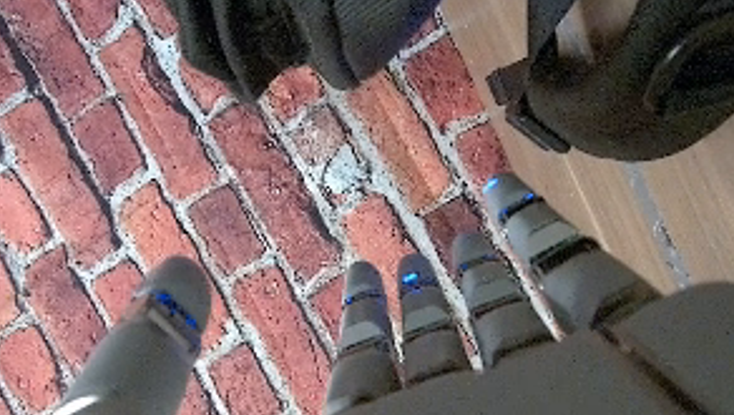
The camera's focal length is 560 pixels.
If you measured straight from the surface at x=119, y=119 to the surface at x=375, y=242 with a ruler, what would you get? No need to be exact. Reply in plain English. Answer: Somewhere around 31 cm.
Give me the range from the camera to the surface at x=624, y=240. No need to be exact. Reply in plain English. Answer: Close to 36 cm.
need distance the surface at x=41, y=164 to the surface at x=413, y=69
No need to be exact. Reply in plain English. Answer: It comes to 42 cm.
